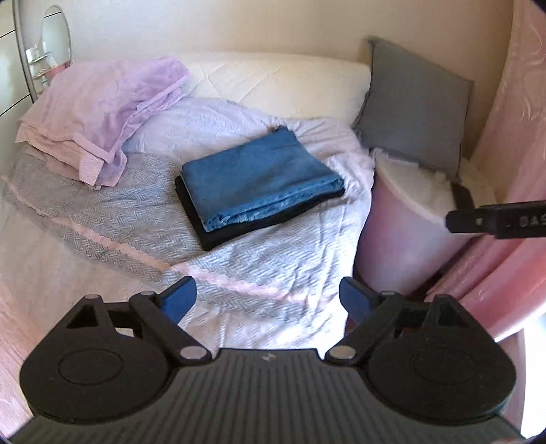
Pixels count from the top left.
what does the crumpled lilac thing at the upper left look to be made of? It looks like soft fabric.
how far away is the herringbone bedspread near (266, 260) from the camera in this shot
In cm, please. I'd estimate 48.3 cm.
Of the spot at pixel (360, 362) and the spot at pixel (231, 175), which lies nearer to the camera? The spot at pixel (360, 362) is the nearer one.
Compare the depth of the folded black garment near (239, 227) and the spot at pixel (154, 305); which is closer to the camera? Pretty sure it's the spot at pixel (154, 305).
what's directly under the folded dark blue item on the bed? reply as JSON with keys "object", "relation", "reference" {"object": "folded black cloth item", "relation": "under", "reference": "folded dark blue item"}
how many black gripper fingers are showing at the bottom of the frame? two
